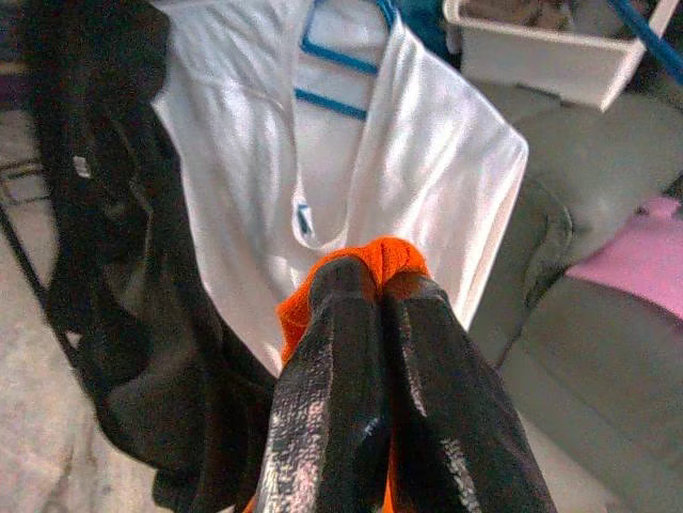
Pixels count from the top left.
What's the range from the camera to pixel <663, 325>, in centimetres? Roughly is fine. 60 centimetres
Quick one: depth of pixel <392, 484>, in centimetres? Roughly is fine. 7 centimetres
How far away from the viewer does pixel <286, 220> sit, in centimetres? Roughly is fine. 45 centimetres
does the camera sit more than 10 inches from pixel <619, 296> yes
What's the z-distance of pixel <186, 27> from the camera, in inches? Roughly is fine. 14 inches
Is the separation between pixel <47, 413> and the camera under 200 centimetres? yes
